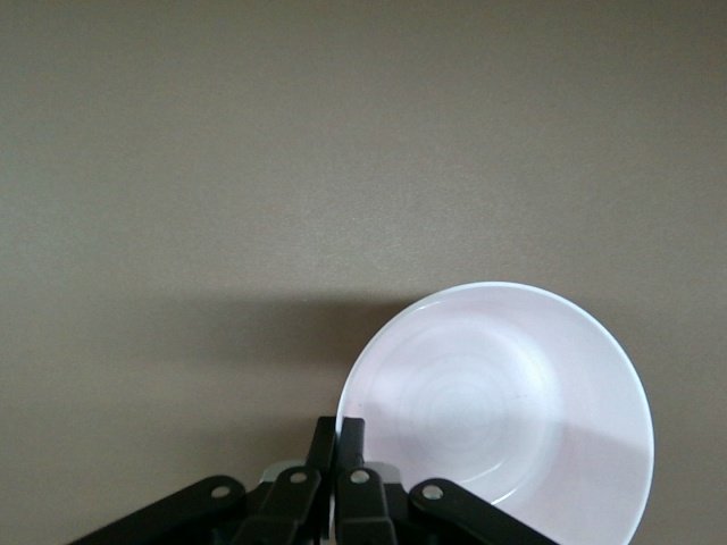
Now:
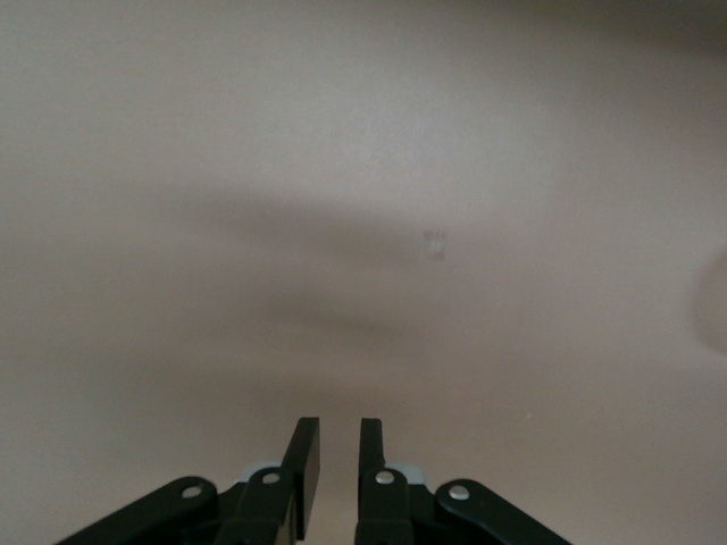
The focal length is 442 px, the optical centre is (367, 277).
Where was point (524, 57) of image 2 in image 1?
[593, 50]
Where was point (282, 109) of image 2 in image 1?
[135, 228]
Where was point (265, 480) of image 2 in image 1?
on the gripper
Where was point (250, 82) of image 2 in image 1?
[69, 188]
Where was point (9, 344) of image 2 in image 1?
out of view
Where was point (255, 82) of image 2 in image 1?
[77, 187]
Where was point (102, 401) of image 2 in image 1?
out of view
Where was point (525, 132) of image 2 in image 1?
[630, 189]
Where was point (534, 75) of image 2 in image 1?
[622, 79]
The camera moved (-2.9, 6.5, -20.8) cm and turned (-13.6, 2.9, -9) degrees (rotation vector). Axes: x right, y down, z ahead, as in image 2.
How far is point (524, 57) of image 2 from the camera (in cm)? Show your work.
Match in image 1: (593, 50)
Lens distortion: small
With the camera's turn undone = (593, 50) rotated by (13.6, -2.9, 9) degrees = (644, -49)
Shift in x = 644 − 524 = 120 px
Pixels from centre = 644 − 367 = 277 px
Depth = (focal length × move right − pixels from centre × move ahead) ÷ shift = (442 × (-2.9) − 277 × (-20.8)) ÷ 120 = (-1281.8 − (-5761.6)) ÷ 120 = 4479.8 ÷ 120 = 37.3 cm
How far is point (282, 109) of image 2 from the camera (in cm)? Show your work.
Match in image 1: (135, 228)
Lens distortion: small
With the camera's turn undone = (135, 228) rotated by (13.6, -2.9, 9) degrees = (109, 72)
Shift in x = 109 − 282 = -173 px
Pixels from centre = 109 − 367 = -258 px
Depth = (focal length × move right − pixels from centre × move ahead) ÷ shift = (442 × (-2.9) − (-258) × (-20.8)) ÷ (-173) = (-1281.8 − 5366.4) ÷ (-173) = -6648.2 ÷ (-173) = 38.4 cm
